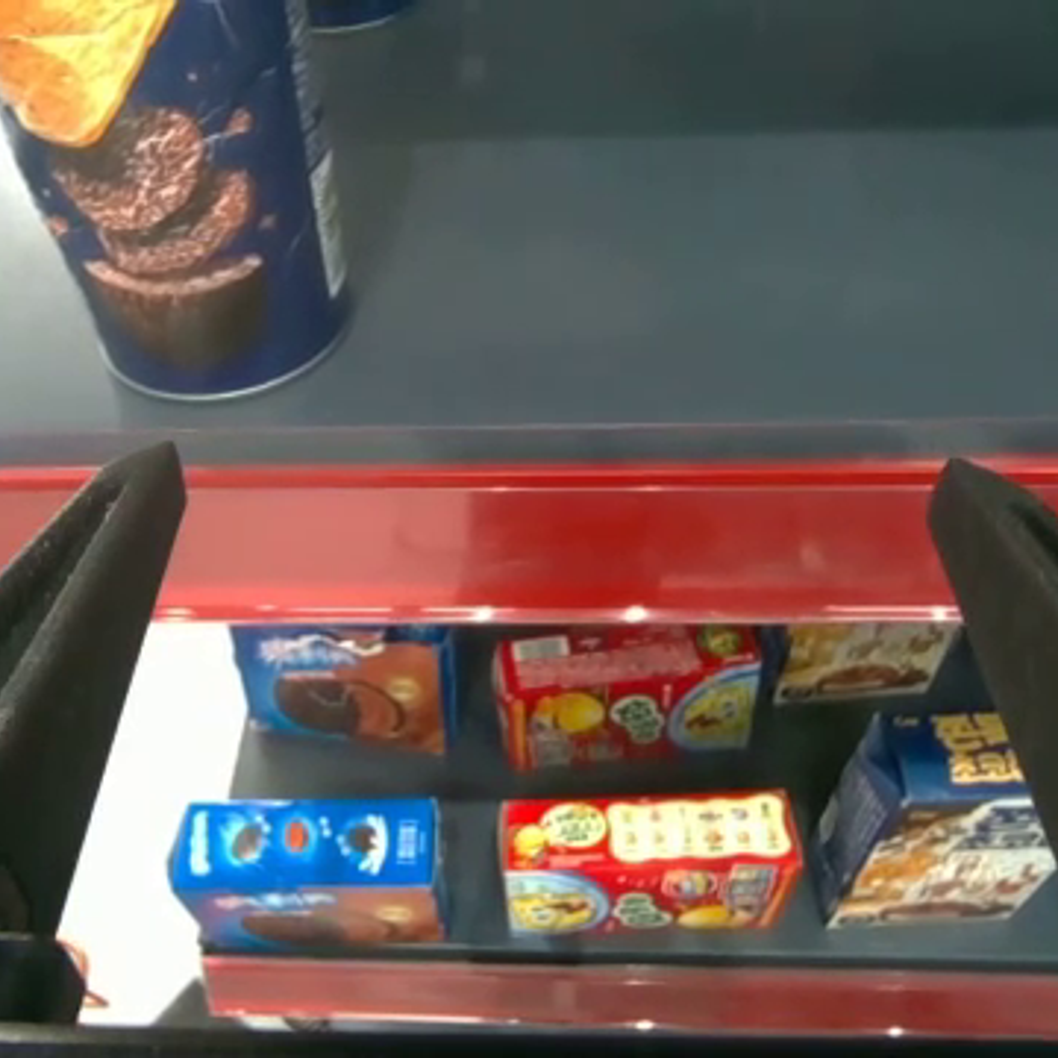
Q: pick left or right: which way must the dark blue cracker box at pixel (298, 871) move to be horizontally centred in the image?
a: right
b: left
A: a: right
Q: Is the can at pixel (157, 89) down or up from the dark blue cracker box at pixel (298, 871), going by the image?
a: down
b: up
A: b: up
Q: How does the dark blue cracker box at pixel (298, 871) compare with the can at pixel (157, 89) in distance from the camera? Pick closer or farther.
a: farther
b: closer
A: a: farther
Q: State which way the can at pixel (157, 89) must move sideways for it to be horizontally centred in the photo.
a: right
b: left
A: a: right
